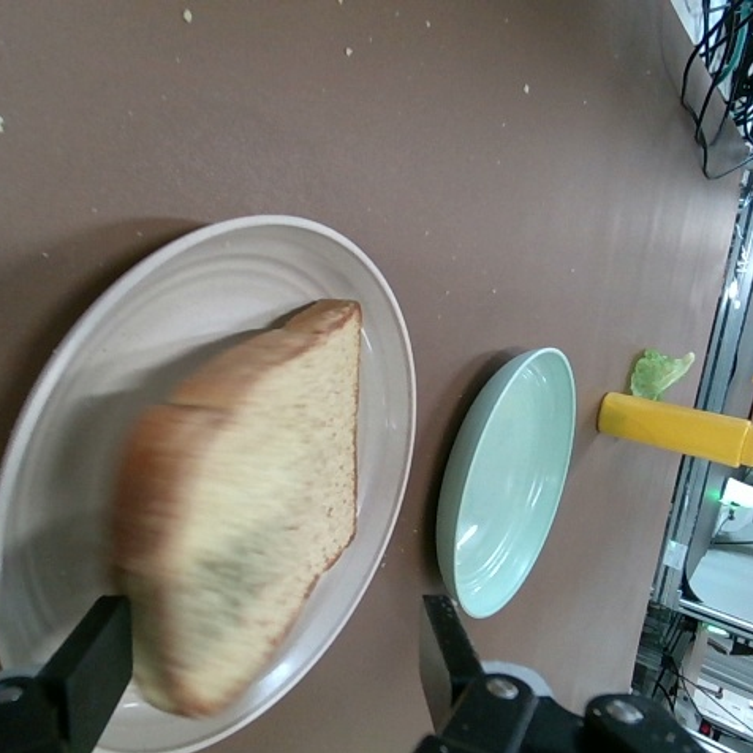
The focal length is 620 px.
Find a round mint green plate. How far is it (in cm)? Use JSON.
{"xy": [505, 475], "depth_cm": 47.8}
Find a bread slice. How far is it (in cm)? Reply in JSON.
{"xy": [234, 510], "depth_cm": 18.1}
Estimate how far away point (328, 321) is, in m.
0.23
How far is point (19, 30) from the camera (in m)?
0.16
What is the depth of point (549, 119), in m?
0.42
